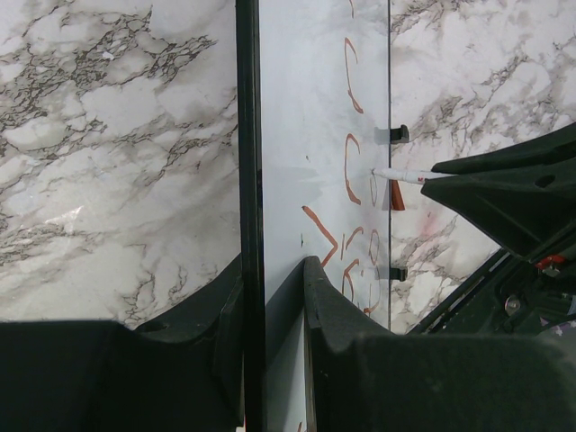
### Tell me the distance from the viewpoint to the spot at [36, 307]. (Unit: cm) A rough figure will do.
27cm

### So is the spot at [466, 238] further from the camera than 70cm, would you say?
no

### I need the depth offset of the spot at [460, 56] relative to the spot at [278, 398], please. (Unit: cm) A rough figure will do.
32cm

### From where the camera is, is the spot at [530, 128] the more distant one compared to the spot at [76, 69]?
yes

